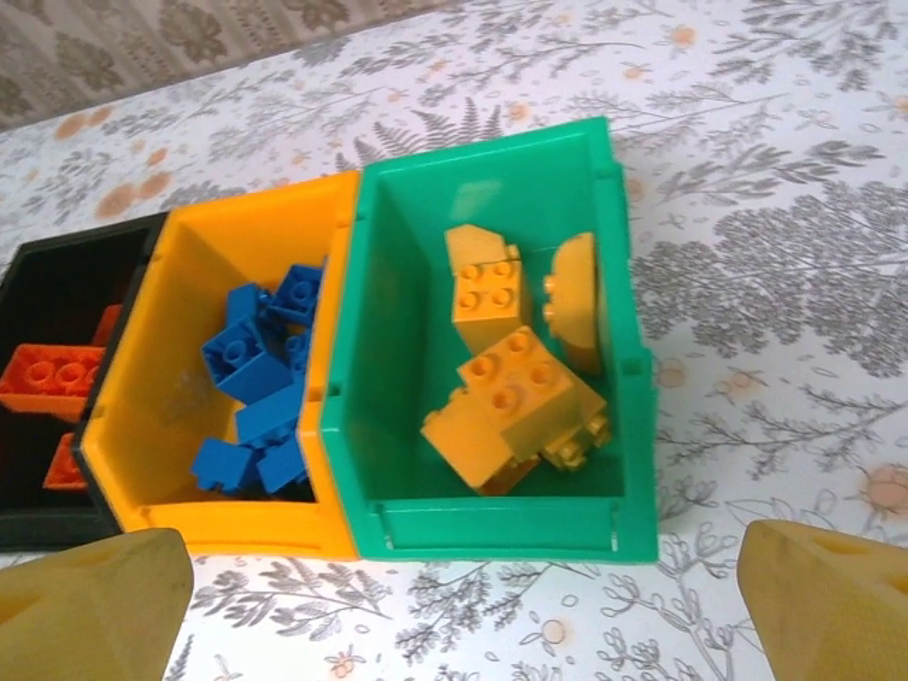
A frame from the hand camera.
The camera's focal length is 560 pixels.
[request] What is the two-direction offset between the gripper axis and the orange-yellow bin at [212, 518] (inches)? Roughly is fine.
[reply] 4 left, then 4 down
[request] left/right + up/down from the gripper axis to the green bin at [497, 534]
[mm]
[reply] 14 right, then 85 down
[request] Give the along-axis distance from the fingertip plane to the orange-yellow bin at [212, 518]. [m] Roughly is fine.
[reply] 0.12
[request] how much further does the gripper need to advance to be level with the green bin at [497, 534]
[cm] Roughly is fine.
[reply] 9
